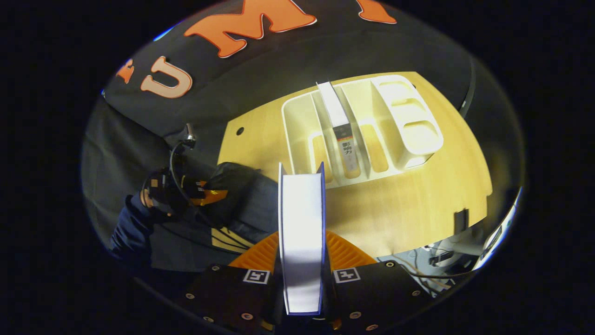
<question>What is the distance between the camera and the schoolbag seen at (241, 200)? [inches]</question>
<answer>It's 19.6 inches away.</answer>
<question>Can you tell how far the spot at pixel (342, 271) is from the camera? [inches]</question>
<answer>2.6 inches or so.</answer>
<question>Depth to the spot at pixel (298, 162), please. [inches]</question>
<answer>Close to 15.4 inches.</answer>
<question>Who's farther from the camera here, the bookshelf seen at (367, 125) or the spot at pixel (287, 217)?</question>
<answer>The bookshelf seen at (367, 125) is the more distant one.</answer>
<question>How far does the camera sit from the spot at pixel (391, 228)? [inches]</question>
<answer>Roughly 12.3 inches.</answer>
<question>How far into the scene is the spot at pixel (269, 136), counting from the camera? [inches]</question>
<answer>I'd estimate 24.3 inches.</answer>
